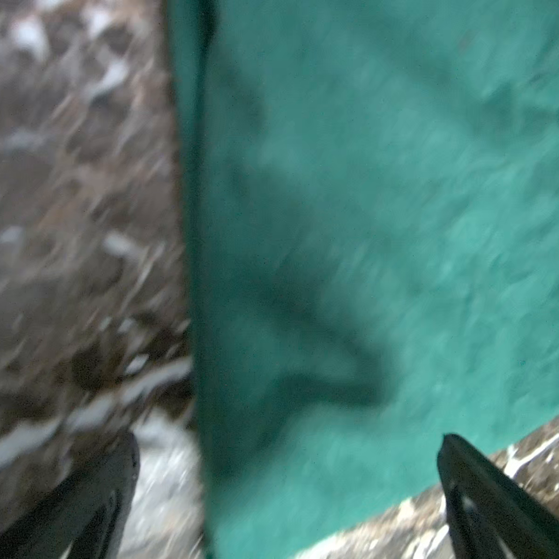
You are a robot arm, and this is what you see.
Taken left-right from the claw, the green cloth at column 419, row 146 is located 44 millimetres right.
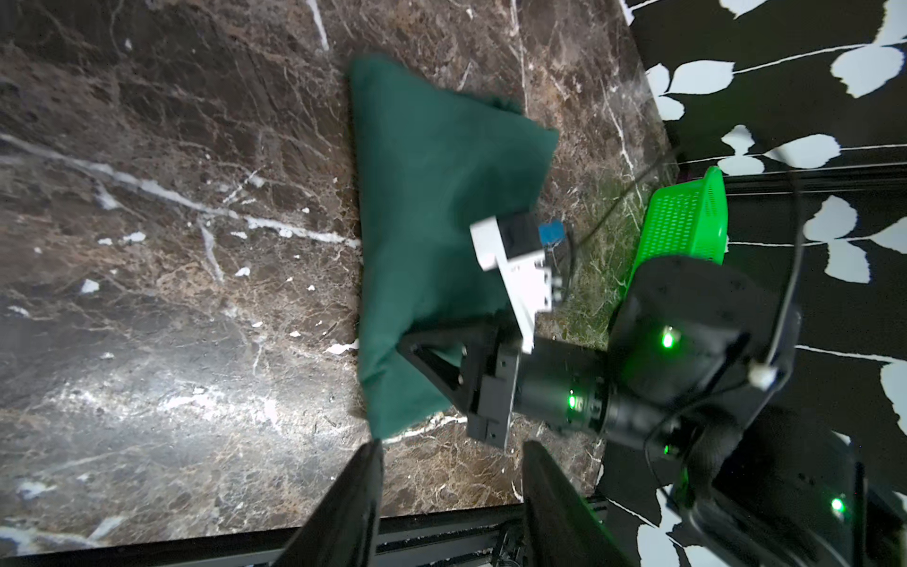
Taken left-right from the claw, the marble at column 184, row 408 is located 163 millimetres left.
